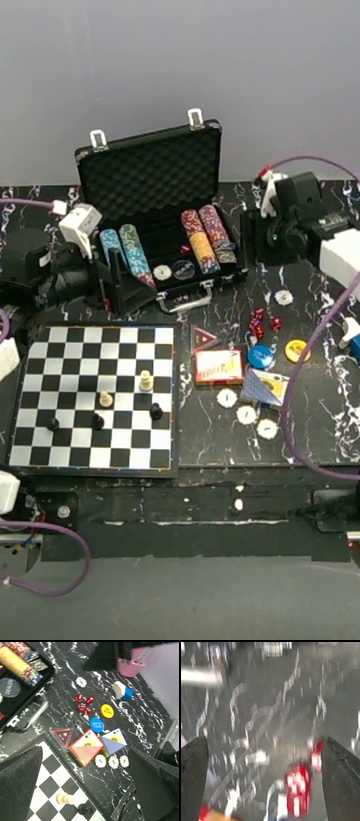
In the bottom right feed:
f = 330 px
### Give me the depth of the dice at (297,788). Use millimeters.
281 mm

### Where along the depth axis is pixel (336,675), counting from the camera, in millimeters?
267 mm

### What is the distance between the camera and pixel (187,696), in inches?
11.8 in

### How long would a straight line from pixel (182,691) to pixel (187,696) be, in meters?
0.006 m

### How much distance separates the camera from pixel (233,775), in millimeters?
308 mm

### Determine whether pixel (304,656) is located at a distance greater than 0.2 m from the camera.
Yes

